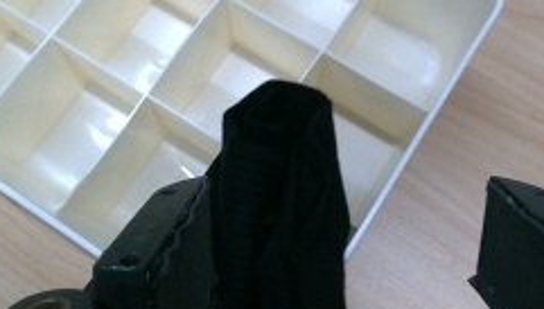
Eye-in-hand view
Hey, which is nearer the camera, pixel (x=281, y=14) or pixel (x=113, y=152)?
Pixel (x=113, y=152)
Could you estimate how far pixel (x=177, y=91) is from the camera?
Approx. 10.1 inches
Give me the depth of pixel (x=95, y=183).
Approx. 9.1 inches
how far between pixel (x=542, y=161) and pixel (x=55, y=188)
Approx. 10.5 inches
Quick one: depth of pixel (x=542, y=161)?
Approx. 10.3 inches
